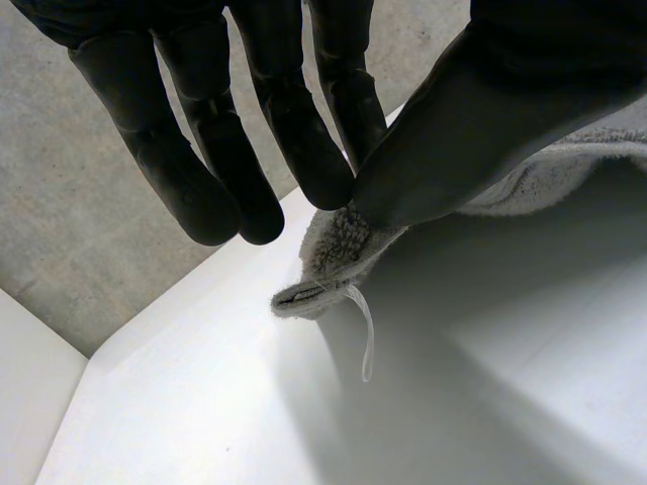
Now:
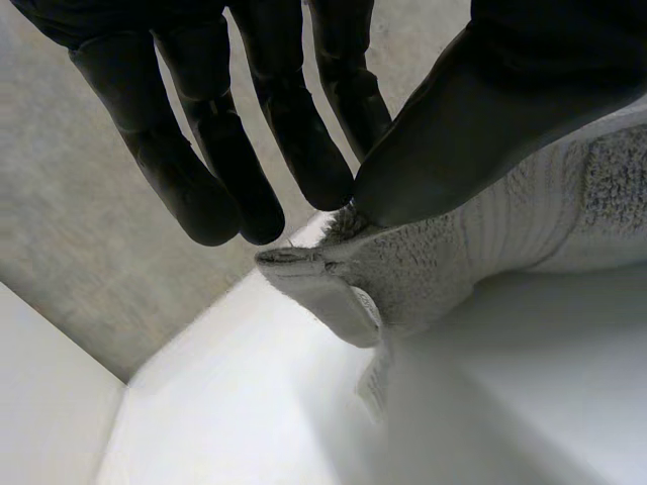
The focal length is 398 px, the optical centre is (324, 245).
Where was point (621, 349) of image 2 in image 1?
[557, 308]
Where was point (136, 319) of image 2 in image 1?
[100, 293]
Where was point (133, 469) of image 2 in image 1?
[87, 439]
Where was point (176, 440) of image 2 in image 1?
[131, 409]
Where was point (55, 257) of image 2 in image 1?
[12, 225]
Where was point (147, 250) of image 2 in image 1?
[111, 221]
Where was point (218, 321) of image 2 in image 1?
[184, 295]
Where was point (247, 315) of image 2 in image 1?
[211, 289]
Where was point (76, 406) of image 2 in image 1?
[31, 378]
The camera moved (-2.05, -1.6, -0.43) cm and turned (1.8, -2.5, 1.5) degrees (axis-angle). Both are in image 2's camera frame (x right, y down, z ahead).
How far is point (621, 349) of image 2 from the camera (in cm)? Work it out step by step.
Same point in image 1: (557, 308)
Lens distortion: small
Corrected for the turn = (557, 308) rotated by (-1.8, 2.5, -1.5) degrees = (584, 316)
Parallax in x = 584 - 621 = -37 px
Pixels from centre = 584 - 324 = 260 px
Depth = (focal length × move right - pixels from centre × move ahead) / parallax = (398 × (-2.05) - 260 × (-0.43)) / (-37) = (-815.9 - (-111.8)) / (-37) = -704.1 / (-37) = 19.0 cm
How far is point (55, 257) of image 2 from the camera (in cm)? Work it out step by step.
Same point in image 1: (12, 225)
Lens distortion: small
Corrected for the turn = (12, 225) rotated by (-1.8, 2.5, -1.5) degrees = (39, 246)
Parallax in x = 39 - 55 = -16 px
Pixels from centre = 39 - 324 = -285 px
Depth = (focal length × move right - pixels from centre × move ahead) / parallax = (398 × (-2.05) - (-285) × (-0.43)) / (-16) = (-815.9 - 122.55) / (-16) = -938.45 / (-16) = 58.7 cm
